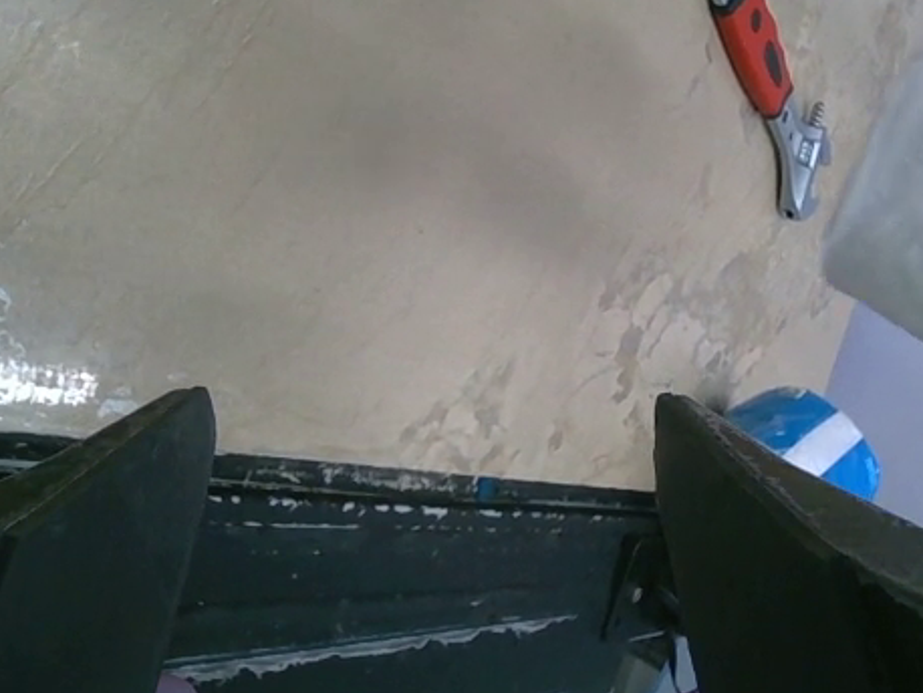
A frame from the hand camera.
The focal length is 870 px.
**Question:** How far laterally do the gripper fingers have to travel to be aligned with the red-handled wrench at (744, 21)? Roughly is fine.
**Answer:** 16 centimeters right

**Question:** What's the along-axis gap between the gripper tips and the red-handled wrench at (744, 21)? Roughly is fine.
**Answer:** 34 centimeters

